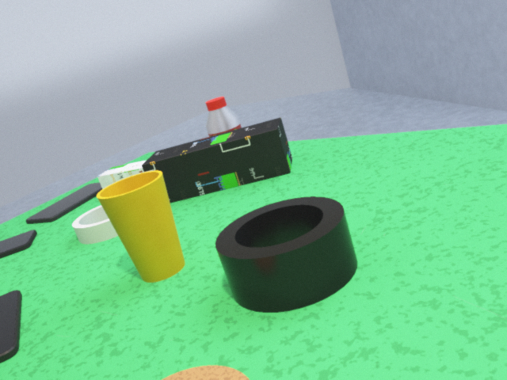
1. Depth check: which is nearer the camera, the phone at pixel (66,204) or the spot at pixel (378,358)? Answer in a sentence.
Comparing the phone at pixel (66,204) and the spot at pixel (378,358), the smaller distance from the camera belongs to the spot at pixel (378,358).
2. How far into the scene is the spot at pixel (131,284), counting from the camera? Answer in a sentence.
From the viewpoint of this photo, the spot at pixel (131,284) is 52.5 centimeters away.
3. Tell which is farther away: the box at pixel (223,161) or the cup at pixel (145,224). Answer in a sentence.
Between the box at pixel (223,161) and the cup at pixel (145,224), the object deeper in the scene is the box.
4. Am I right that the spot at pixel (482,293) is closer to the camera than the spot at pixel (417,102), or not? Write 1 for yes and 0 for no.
1
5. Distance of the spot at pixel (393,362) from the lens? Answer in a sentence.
Along the camera's viewing axis, the spot at pixel (393,362) is 30.9 centimeters out.
